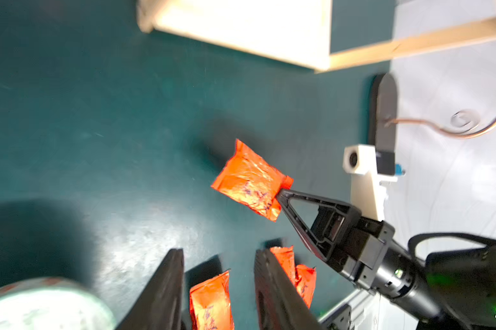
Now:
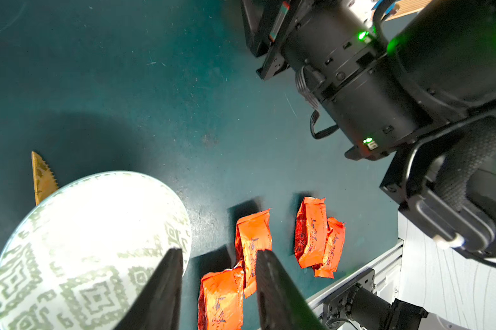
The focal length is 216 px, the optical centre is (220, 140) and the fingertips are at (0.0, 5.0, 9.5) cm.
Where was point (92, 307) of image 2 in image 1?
out of view
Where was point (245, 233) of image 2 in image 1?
[199, 301]
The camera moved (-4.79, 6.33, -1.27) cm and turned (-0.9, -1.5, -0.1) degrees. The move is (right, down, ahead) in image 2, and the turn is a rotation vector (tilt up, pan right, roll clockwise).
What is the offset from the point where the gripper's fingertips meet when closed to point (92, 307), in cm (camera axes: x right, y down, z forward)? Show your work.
In image 1: out of view, so can't triangulate
Estimated depth: about 16.3 cm
Right of the camera: about -9.7 cm
Down from the camera: about 11.9 cm
From the fingertips = (right, down, depth) - fingertips = (-9.7, 11.9, 16.3) - (0.0, 5.0, 9.5) = (-9.7, 6.9, 6.8) cm
Between the fingers? no
